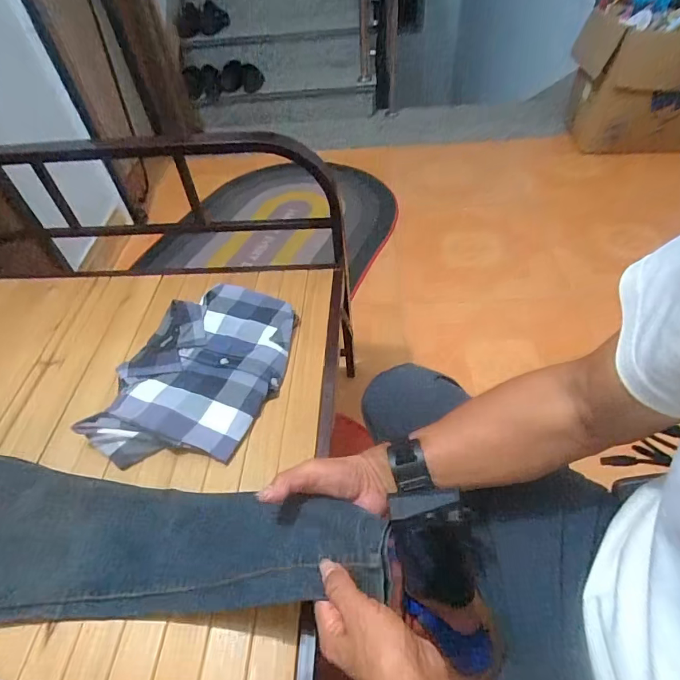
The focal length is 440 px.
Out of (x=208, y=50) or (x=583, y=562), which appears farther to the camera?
(x=208, y=50)

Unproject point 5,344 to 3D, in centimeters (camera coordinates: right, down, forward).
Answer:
(-61.0, 0.8, 80.3)

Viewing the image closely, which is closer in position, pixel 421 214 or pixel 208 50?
pixel 421 214

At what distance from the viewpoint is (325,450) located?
3.478 ft

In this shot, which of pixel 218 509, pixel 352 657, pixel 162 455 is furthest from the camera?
pixel 162 455

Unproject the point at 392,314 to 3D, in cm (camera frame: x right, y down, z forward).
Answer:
(16.0, -7.7, 132.9)

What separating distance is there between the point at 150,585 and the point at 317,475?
9.76 inches

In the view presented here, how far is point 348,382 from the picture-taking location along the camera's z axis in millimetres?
1149

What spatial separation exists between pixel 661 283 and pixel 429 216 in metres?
1.356

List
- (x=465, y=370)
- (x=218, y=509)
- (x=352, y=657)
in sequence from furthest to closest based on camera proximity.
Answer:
(x=465, y=370), (x=218, y=509), (x=352, y=657)

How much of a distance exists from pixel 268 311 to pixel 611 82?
1.721 metres

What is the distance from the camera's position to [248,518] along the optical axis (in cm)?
47.2

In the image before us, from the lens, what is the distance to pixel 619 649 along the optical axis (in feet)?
1.035

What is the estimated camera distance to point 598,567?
389mm

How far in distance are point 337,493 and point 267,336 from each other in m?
0.355

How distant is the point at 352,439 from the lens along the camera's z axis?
42.85 inches

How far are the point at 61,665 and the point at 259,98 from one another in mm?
2407

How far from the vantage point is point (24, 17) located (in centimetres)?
117.4

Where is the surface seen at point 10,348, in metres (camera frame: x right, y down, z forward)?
(-0.604, 0.015, 0.806)

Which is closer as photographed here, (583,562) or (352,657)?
(352,657)

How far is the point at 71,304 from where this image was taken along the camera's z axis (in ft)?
2.815

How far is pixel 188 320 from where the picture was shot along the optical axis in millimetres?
781

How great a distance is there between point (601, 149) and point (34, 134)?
83.78 inches
